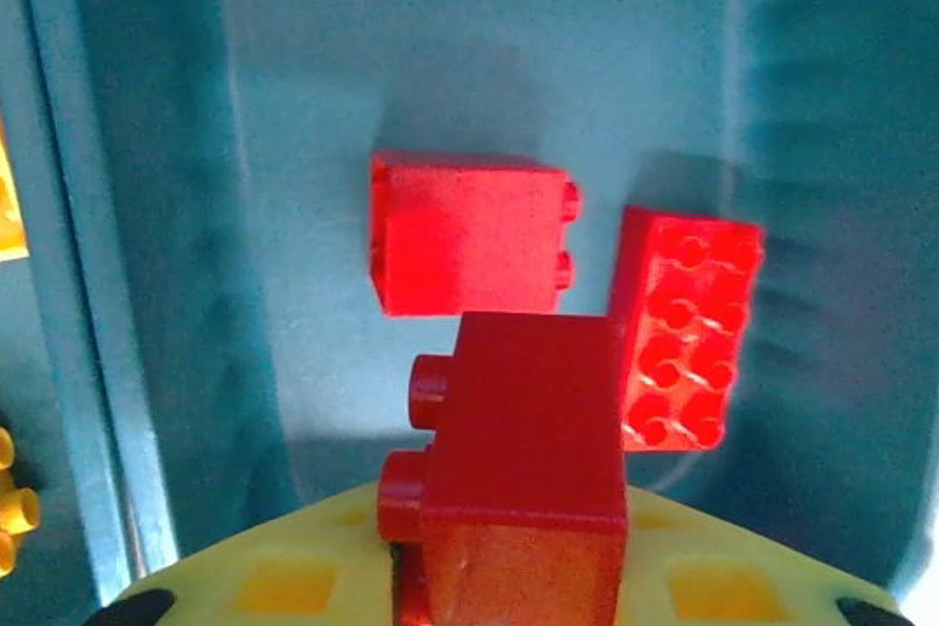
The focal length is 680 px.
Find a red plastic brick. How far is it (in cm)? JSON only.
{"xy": [684, 282], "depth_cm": 17.4}
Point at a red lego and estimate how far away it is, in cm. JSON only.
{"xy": [513, 503], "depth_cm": 6.7}
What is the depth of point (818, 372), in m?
0.178
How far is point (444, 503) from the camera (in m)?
0.067
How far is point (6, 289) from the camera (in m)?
0.147
